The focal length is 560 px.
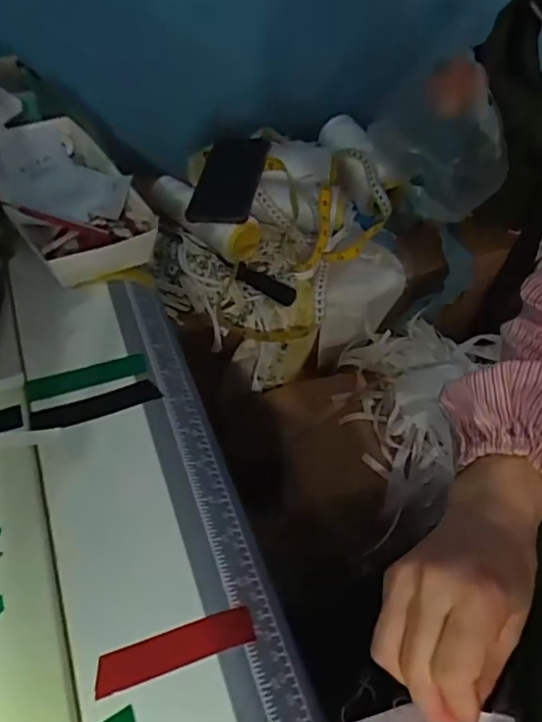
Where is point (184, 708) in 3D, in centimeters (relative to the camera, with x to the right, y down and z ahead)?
(-3.9, 15.7, 25.2)

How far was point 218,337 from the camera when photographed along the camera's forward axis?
0.651 meters

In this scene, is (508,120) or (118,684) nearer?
(118,684)

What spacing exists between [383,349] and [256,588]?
0.515 m

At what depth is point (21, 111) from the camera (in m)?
0.508

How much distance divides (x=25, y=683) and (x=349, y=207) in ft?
2.215

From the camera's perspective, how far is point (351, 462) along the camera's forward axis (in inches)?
26.94

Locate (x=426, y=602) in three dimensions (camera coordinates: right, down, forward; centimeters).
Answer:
(7.9, 12.3, 28.3)

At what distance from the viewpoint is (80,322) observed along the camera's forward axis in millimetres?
401

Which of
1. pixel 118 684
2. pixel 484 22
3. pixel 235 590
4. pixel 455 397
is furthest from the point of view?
pixel 484 22

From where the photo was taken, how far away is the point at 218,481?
1.125ft

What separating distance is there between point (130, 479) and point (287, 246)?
46.2 centimetres

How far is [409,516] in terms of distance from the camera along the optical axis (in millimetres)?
660

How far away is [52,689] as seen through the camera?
0.831 ft

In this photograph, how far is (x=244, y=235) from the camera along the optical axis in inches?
28.32

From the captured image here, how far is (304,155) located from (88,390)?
595 millimetres

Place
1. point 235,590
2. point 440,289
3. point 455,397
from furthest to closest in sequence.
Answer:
point 440,289 > point 455,397 > point 235,590

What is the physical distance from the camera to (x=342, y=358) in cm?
79.5

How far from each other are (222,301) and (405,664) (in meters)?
0.464

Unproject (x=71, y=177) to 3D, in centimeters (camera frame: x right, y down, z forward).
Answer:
(-17.8, -16.4, 49.8)

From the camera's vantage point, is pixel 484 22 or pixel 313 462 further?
pixel 484 22

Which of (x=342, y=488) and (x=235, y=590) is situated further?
(x=342, y=488)

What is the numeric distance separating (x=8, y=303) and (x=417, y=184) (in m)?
0.562
